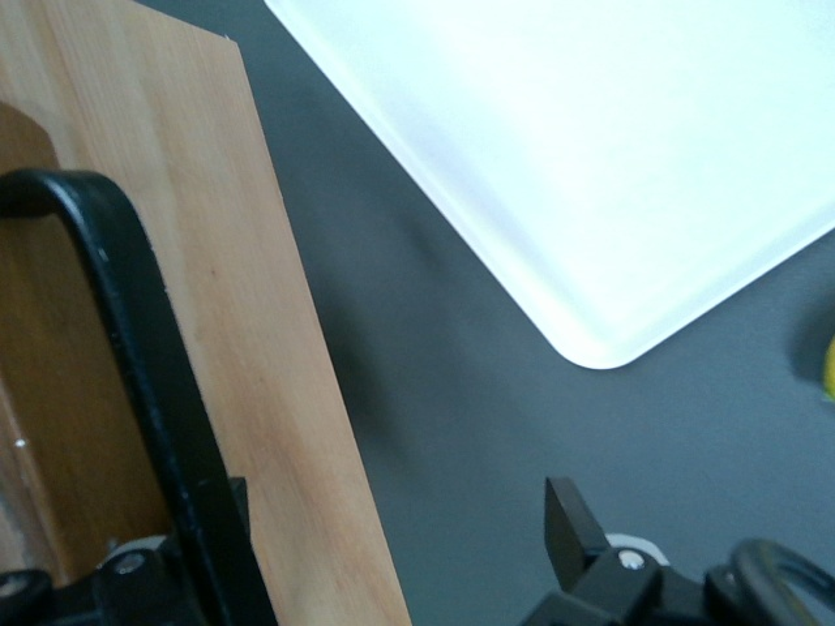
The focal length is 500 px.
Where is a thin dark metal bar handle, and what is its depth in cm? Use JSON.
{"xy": [97, 214], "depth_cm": 9.8}
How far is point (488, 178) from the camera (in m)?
0.33
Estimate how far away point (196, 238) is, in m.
0.17
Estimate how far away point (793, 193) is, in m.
0.27
